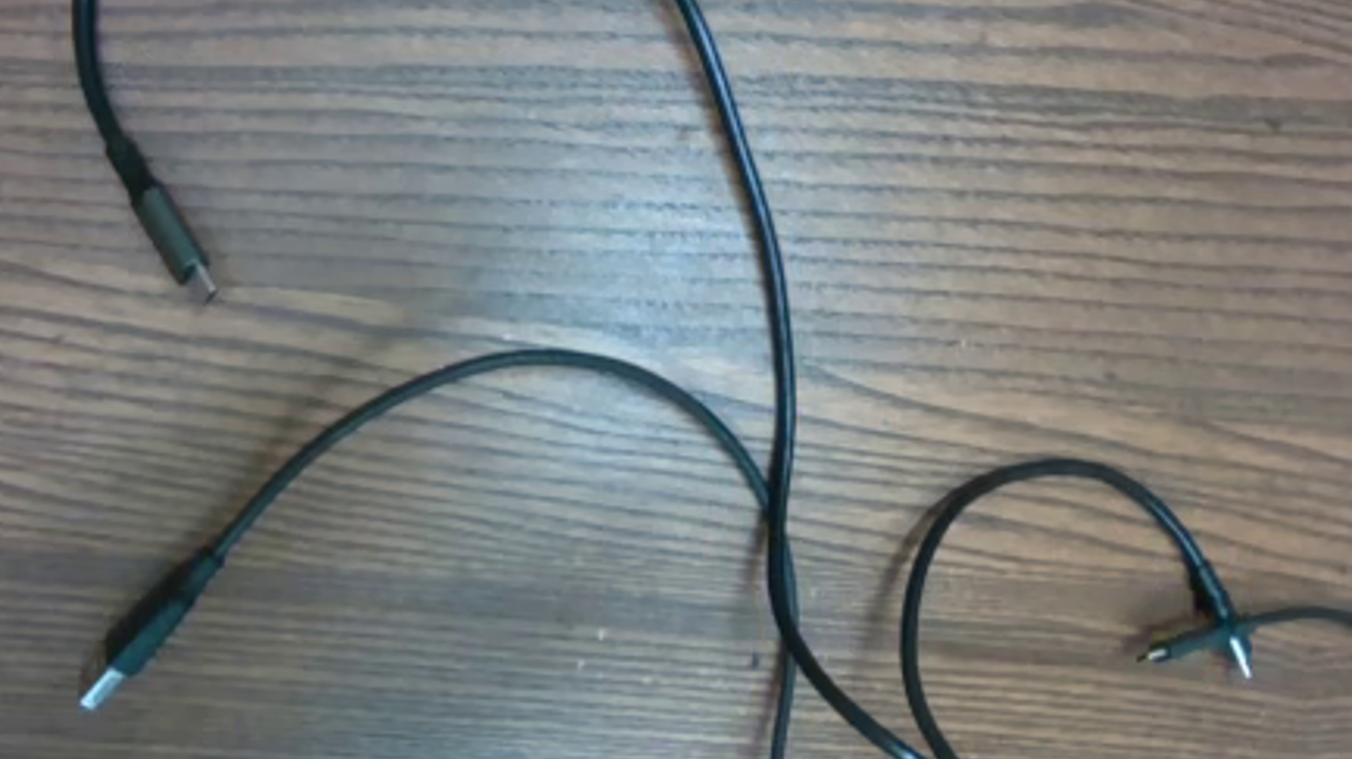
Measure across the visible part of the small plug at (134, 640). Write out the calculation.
True size ≈ 5.1 cm
Edges: (82, 693), (219, 556)
Size in the image = √((219 − 82)² + (693 − 556)²) = 194 px
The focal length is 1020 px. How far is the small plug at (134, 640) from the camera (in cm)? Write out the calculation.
Distance = focal length × true size ÷ size in the image = 1020 × 5.1 ÷ 194 = 26.8 cm
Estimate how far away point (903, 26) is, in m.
0.290
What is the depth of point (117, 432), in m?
0.257
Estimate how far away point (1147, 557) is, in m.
0.332
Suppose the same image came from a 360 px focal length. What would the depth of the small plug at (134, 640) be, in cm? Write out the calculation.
Distance = focal length × true size ÷ size in the image = 360 × 5.1 ÷ 194 = 9.5 cm
